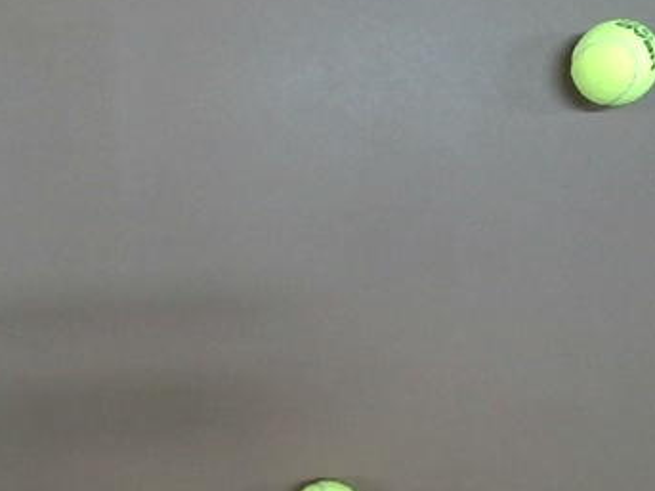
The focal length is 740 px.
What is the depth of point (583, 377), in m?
0.657
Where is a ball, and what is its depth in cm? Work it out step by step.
Position in the image: (617, 56)
Endpoints: (616, 20), (616, 106)
Apparent span = 106 - 20 = 86 px
Real span: about 6.6 cm
Distance = focal length * real span / apparent span = 740 * 6.6 / 86 = 56.8 cm
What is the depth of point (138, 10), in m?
0.617
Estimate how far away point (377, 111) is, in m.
0.626
